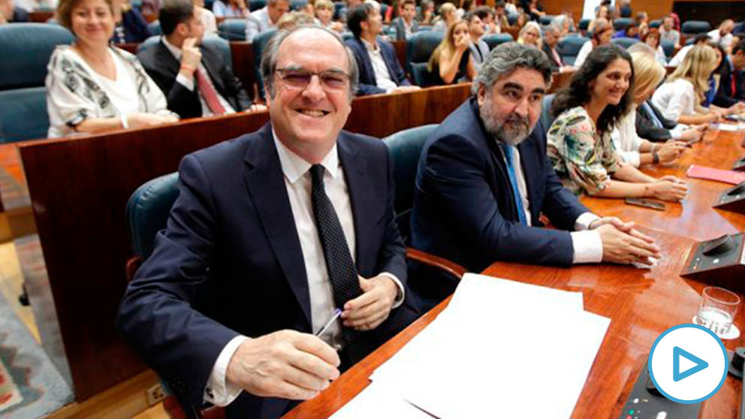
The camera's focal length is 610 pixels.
Say whether the shirt cuff @ (218, 378) sits closer to the lens than the smartphone on desk does.
a: Yes
b: No
a: Yes
which is nearer, the spot at (546, 214) or the drinking glass of water
a: the drinking glass of water
b: the spot at (546, 214)
a: the drinking glass of water
The spot at (330, 224) is it farther from camera than the spot at (642, 79)?
a: No
b: Yes
a: No
